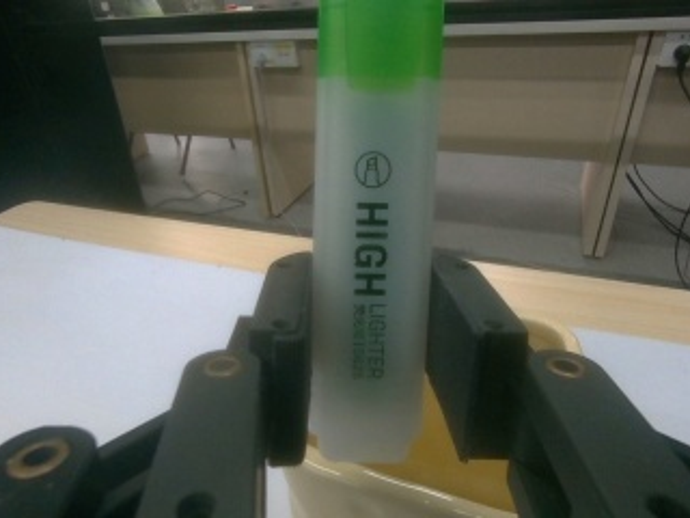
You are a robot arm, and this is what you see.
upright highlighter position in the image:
(374,236)
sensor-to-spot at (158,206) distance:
2112mm
